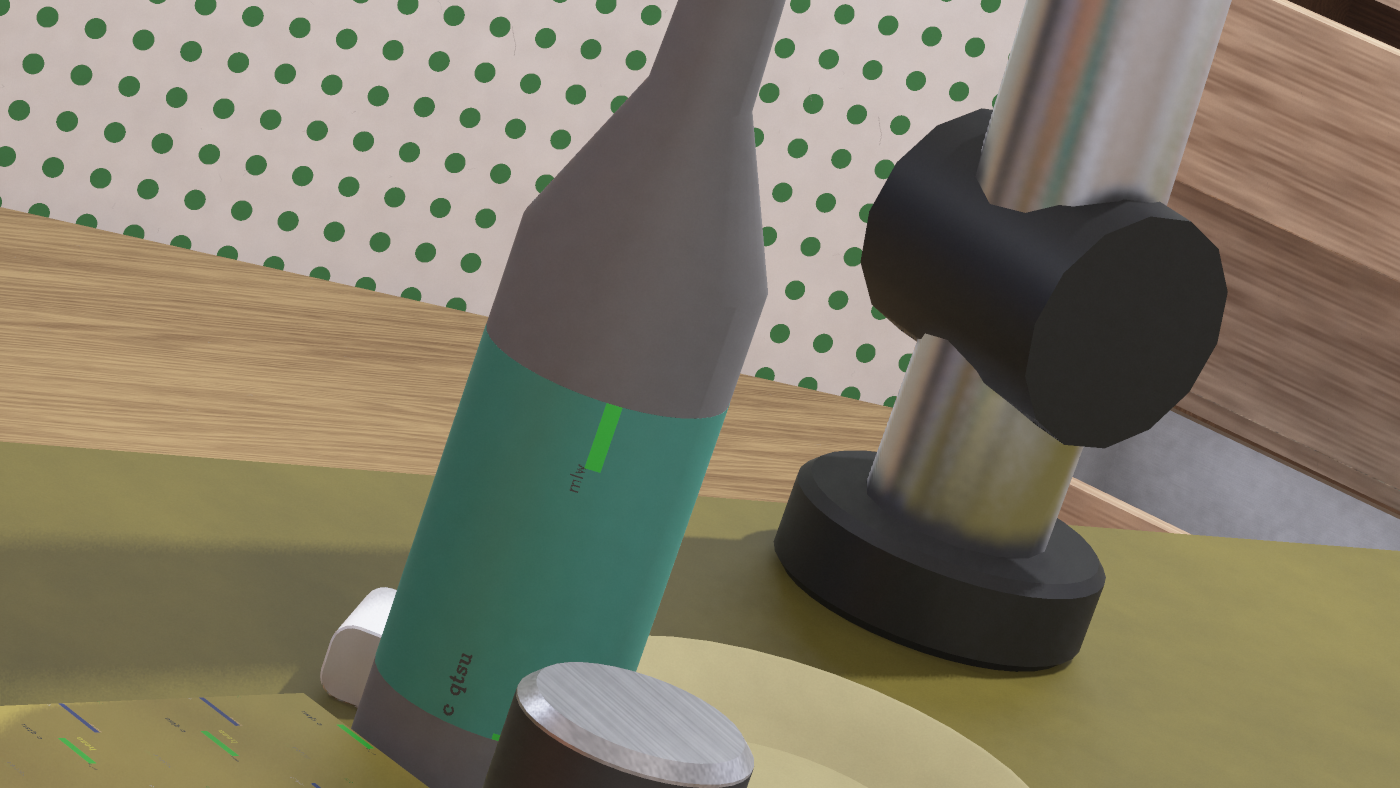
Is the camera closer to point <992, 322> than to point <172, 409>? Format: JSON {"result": true}
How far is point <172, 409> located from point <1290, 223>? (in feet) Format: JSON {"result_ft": 3.6}
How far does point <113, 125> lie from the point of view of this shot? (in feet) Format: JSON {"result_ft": 13.9}
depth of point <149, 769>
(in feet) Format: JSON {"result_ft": 5.2}
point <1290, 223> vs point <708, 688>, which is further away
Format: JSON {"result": "point <1290, 223>"}
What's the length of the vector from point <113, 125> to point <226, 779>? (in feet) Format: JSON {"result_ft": 8.8}
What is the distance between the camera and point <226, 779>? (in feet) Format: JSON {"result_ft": 5.2}
